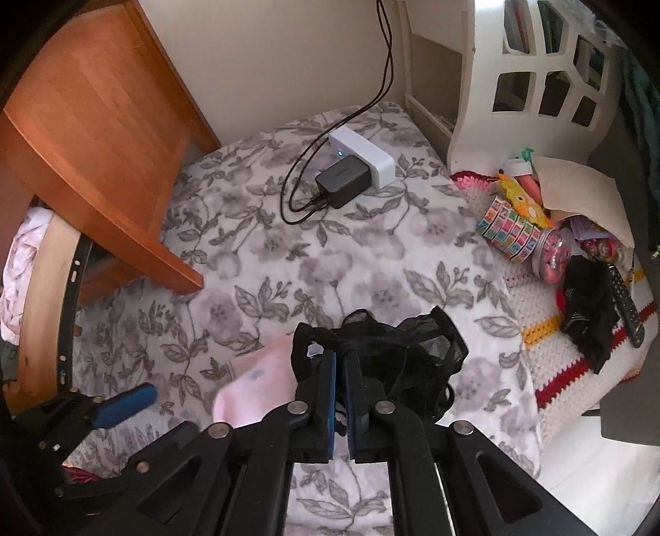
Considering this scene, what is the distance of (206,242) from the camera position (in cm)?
35.2

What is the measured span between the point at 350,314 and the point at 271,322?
9.1cm

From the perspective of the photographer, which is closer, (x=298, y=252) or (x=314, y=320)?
(x=314, y=320)

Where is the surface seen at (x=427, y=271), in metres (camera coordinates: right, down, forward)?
(0.105, -0.020, 0.271)

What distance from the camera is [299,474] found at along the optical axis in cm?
21.6

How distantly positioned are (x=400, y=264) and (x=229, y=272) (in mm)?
219

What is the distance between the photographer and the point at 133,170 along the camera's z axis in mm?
222

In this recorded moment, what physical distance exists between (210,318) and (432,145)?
443 mm

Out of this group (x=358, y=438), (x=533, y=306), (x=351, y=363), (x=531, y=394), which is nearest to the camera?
(x=358, y=438)

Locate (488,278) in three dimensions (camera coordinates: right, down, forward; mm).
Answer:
(179, -13, 255)

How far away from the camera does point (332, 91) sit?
1.318 feet

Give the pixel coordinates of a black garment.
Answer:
[586,318]

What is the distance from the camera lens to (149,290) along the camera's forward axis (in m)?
0.345

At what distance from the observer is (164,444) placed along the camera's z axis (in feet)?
0.306

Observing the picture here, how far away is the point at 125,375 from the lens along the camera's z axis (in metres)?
0.299

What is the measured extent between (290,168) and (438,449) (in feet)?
1.337

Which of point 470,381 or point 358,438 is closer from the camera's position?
point 358,438

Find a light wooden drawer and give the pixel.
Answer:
(45,297)

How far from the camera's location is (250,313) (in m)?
0.293
